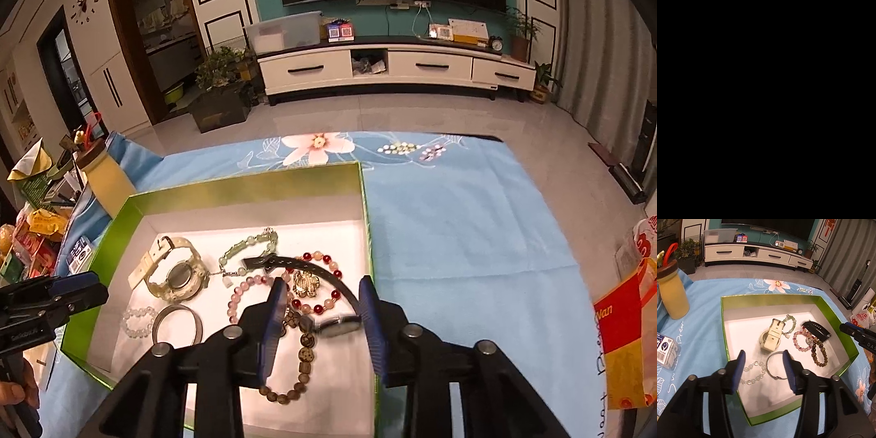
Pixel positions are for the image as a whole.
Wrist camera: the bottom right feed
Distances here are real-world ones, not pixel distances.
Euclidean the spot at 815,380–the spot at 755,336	17.1 centimeters.
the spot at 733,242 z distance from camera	105.6 centimeters.
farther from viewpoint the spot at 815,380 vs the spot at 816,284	The spot at 816,284.
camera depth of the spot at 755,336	22.4 centimeters.
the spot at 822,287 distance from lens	171.9 centimeters.
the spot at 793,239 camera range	142.0 centimeters.
